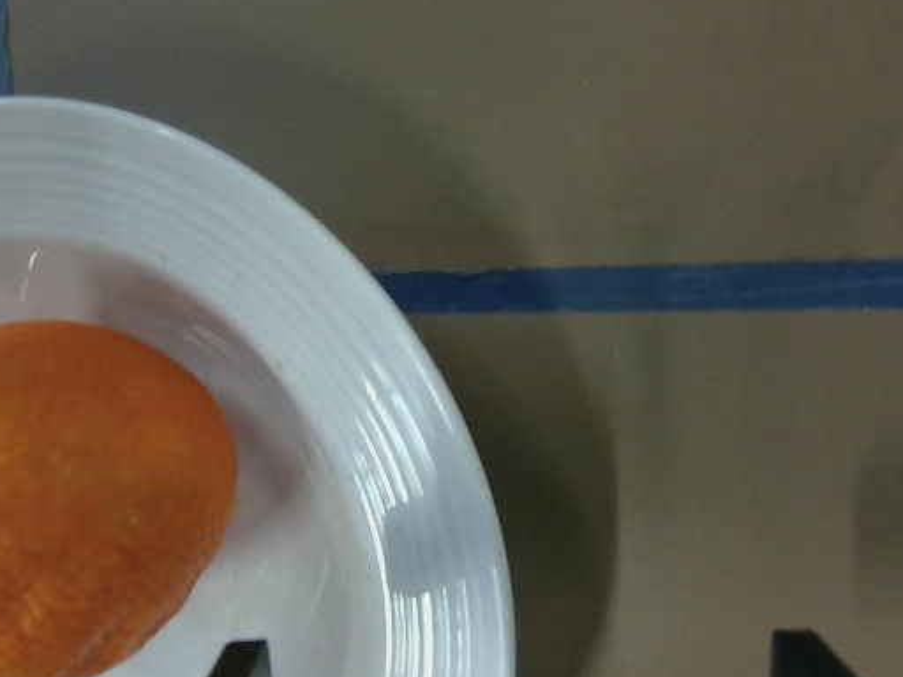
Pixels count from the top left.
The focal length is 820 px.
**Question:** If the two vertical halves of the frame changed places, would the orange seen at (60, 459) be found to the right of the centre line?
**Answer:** yes

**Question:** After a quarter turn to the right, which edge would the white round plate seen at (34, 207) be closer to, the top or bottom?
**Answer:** top

